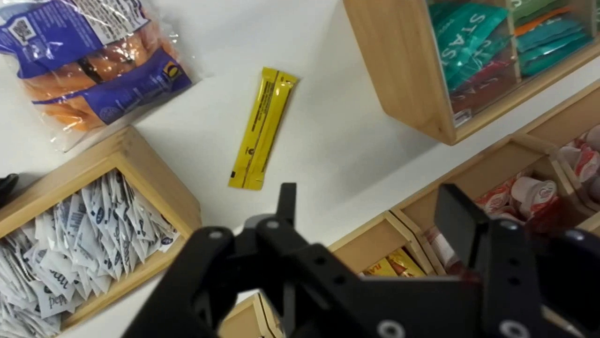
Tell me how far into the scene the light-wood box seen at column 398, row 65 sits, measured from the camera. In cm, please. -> Somewhere near 24.8 cm.
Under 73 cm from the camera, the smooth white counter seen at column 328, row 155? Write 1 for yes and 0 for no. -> 1
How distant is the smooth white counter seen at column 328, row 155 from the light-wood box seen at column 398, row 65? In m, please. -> That's roughly 0.110 m.
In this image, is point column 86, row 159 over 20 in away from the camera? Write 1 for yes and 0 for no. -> 0
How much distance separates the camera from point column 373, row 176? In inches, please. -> That's 14.0 in.
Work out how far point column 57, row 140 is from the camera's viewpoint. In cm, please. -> 24.4 cm.
